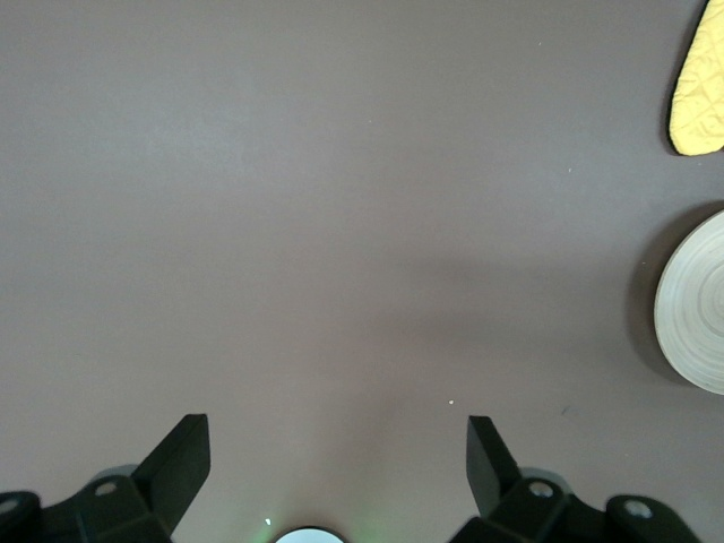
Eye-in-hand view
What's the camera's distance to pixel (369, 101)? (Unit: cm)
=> 60.9 cm.
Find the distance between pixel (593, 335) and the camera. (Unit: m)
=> 0.687 m.
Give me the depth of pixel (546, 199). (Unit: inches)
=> 25.4 in.
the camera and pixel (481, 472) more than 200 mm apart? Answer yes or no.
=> No.
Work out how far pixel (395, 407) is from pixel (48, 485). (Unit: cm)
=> 57.4 cm.
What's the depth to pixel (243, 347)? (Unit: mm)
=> 670 mm.
